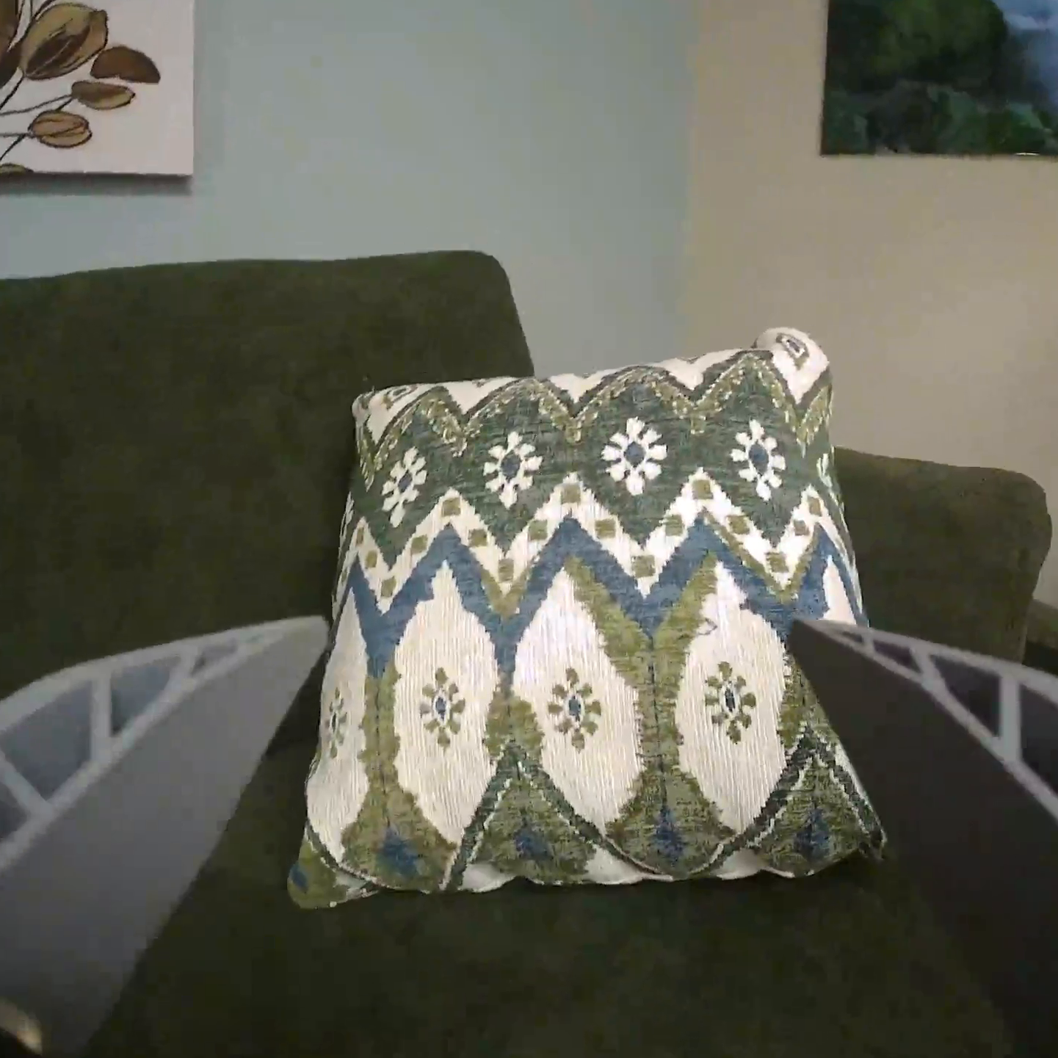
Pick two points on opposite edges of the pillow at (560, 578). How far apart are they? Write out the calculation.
Physical size ≈ 33.4 cm
Endpoints: (543, 377), (588, 883)
Size in pixels = √((588 − 543)² + (883 − 377)²) = 508 px
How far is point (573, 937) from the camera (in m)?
0.418
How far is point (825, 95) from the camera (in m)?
1.474
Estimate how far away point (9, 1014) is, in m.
0.048
